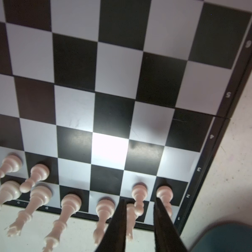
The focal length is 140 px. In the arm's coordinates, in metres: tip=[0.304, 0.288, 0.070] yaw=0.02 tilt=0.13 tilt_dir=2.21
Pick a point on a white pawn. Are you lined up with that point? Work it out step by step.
White pawn: at (139, 191)
Where the gripper would land: (139, 166)
Gap right in the image ≈ 0.000 m
Gap up in the image ≈ -0.024 m
Image right, in the arm's axes = (cos(yaw), sin(yaw)) = (cos(0.02), sin(0.02)) = (1.000, 0.020)
Image up, in the arm's axes = (-sin(yaw), cos(yaw)) = (-0.020, 1.000)
Move = gap right × image right + gap up × image up = 0.000 × (1.000, 0.020) + (-0.024) × (-0.020, 1.000) = (0.000, -0.024) m
Target = tip + move = (0.304, 0.288) + (0.000, -0.024) = (0.304, 0.264) m
Distance to move = √(0.000² + (-0.024)²) = 0.024 m
Lined up (within 0.02 m)? 0.024 ≥ 0.02, so no
